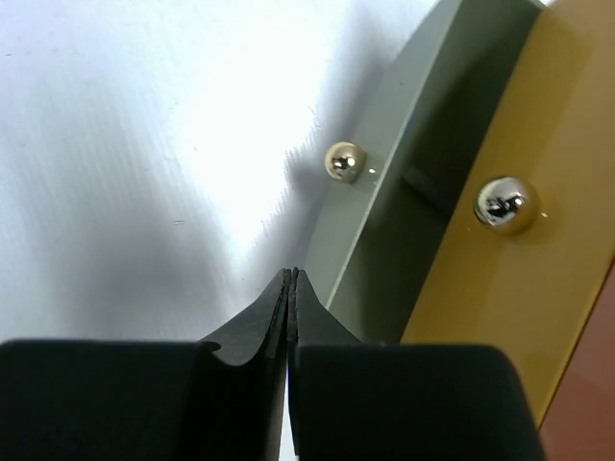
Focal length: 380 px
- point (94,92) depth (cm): 23
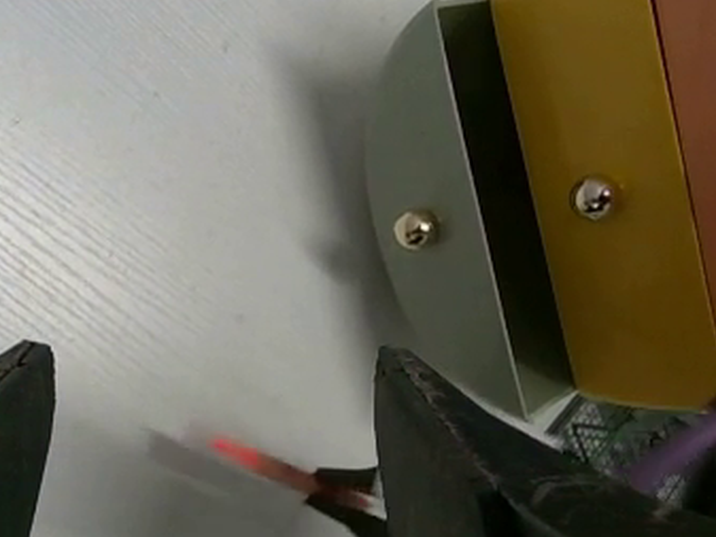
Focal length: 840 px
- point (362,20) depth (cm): 51
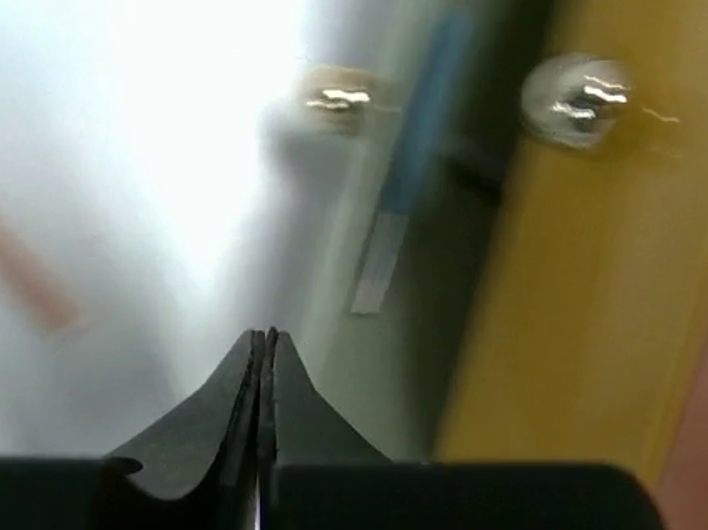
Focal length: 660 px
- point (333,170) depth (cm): 28
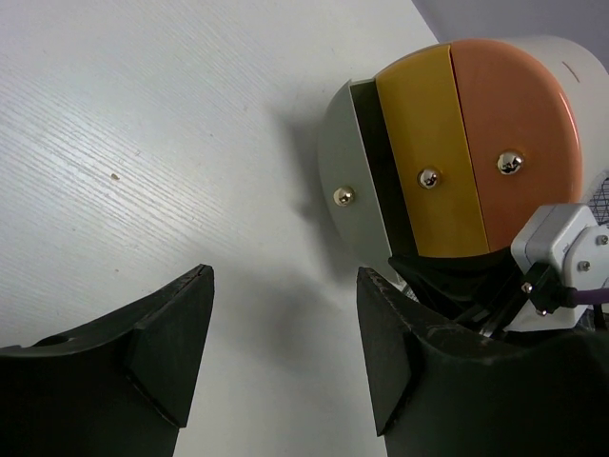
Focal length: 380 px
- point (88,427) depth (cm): 7
